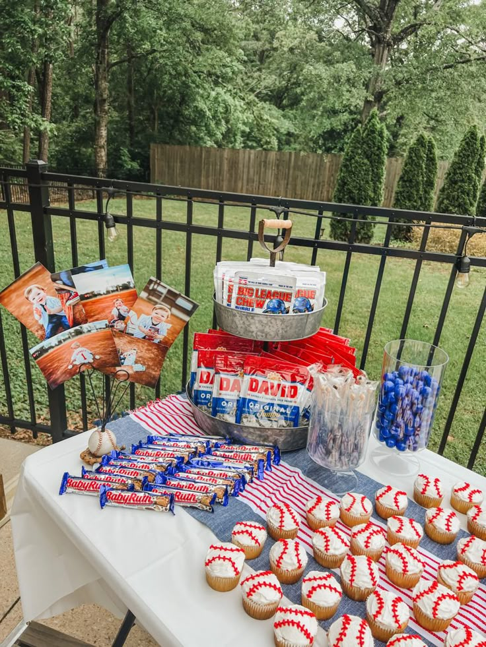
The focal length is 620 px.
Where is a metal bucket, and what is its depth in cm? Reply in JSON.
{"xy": [249, 432], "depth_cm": 129.0}
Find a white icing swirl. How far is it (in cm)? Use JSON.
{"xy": [295, 625], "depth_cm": 87.2}
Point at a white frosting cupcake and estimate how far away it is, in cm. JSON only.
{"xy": [358, 576], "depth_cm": 94.8}
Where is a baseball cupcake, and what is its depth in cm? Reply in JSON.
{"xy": [321, 594], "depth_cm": 91.7}
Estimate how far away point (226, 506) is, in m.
1.122
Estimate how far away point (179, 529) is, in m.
1.071
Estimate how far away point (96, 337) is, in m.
1.454
